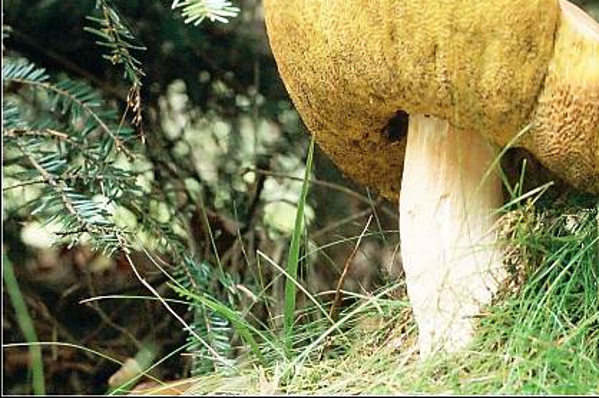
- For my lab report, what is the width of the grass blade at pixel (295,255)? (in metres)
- 0.004 m
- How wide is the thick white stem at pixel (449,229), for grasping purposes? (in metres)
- 0.036 m
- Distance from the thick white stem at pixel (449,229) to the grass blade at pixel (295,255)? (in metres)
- 0.059 m
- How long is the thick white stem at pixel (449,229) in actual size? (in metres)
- 0.086 m
